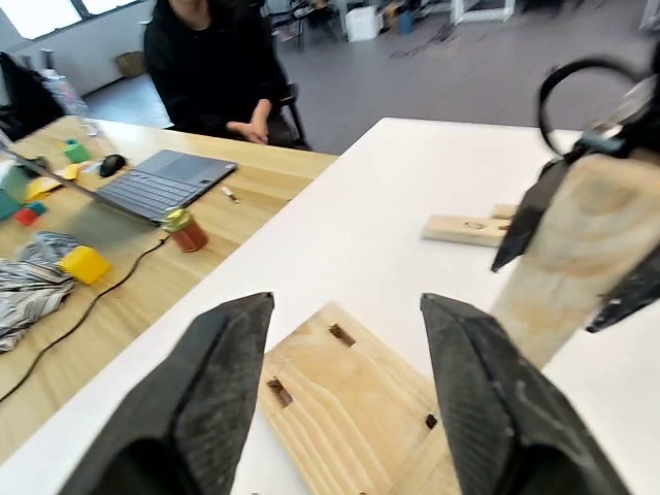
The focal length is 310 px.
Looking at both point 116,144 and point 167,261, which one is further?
point 116,144

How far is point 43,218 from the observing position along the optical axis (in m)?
0.755

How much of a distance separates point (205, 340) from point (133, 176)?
2.997ft

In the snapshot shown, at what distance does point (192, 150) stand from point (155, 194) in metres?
0.209

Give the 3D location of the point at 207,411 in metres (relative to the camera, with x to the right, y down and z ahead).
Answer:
(-0.026, 0.027, 0.060)

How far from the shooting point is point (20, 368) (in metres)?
0.461

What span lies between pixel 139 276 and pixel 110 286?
0.051 meters

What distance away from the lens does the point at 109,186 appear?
0.786 m

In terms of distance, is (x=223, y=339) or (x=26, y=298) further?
(x=26, y=298)

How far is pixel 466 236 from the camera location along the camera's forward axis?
424 millimetres

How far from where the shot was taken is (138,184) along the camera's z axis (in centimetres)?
76.0

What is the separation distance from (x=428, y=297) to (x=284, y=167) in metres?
0.668

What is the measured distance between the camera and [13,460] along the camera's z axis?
0.348m

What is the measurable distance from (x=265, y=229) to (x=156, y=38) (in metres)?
0.893

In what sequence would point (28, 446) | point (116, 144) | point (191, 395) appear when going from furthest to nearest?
point (116, 144), point (28, 446), point (191, 395)

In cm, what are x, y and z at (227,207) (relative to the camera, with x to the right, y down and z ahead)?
(-22.9, -12.9, 63.4)

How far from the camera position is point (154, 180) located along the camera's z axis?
29.83 inches

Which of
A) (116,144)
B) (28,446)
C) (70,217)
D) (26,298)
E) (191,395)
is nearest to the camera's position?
(191,395)

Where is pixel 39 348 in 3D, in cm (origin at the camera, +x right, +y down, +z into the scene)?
(-46.6, 11.9, 48.1)

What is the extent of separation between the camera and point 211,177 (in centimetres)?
71.4

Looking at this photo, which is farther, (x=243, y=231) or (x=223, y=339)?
(x=243, y=231)

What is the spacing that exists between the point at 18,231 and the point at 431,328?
3.371ft

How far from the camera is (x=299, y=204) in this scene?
571mm
